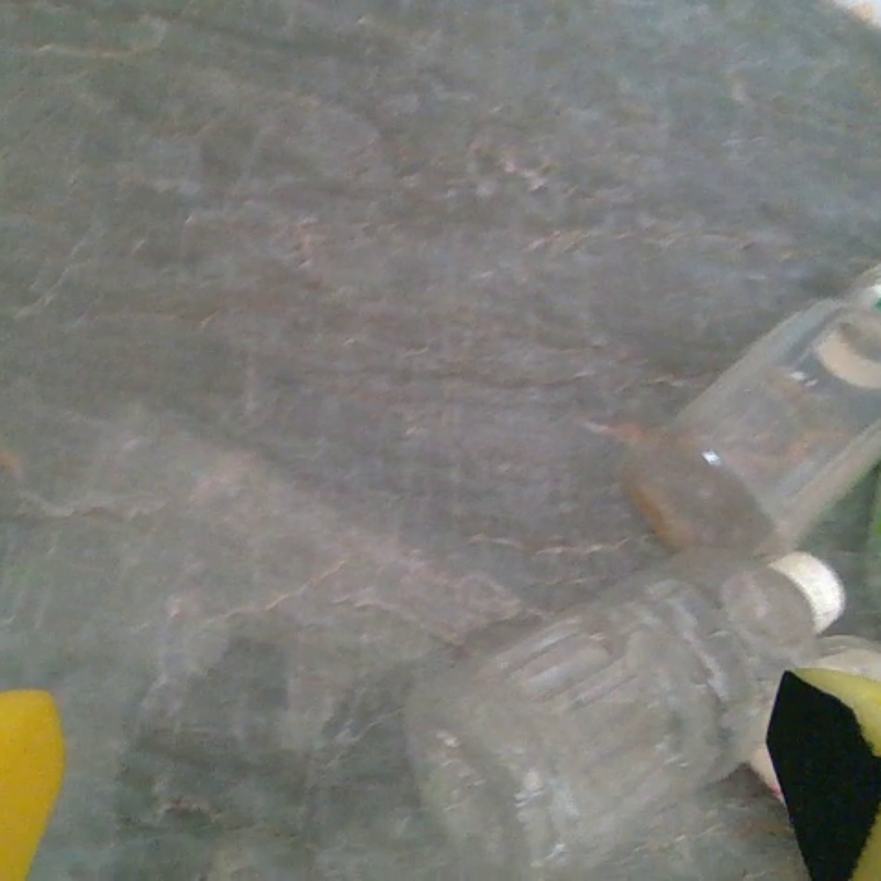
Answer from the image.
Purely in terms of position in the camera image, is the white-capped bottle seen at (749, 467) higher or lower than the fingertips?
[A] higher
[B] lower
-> A
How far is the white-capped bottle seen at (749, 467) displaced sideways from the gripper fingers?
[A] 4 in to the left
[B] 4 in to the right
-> B
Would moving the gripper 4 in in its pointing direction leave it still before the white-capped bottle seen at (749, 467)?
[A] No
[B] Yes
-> B
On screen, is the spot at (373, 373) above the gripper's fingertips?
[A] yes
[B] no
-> A
